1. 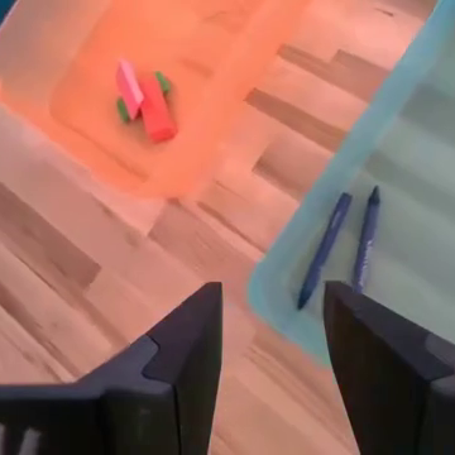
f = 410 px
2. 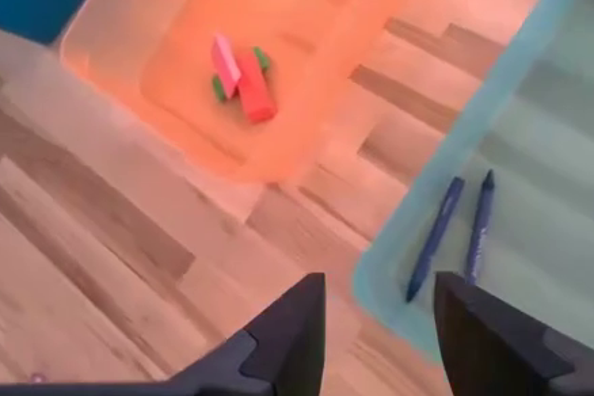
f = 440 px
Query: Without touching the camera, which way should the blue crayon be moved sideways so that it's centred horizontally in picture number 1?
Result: Left.
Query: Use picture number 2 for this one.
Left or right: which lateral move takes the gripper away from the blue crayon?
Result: Left.
